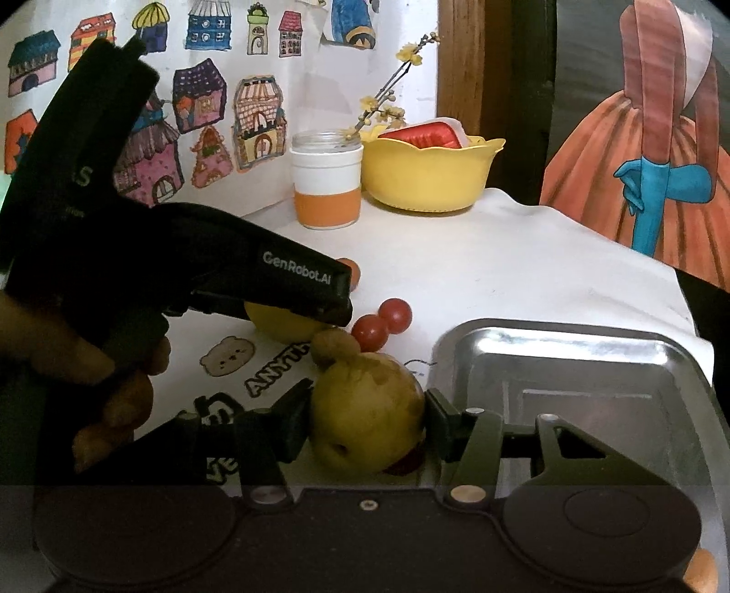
[request] In comparison with the metal tray at (634, 390), is the pear at (366, 413) positioned left or right in the photo?
[reply] left
[request] Does the pear at (366, 413) come in narrower than 9 cm?
[reply] yes
[request] Does sliding the pear at (366, 413) across to the metal tray at (634, 390) bring it closer to the camera or take it farther from the camera?
[reply] farther
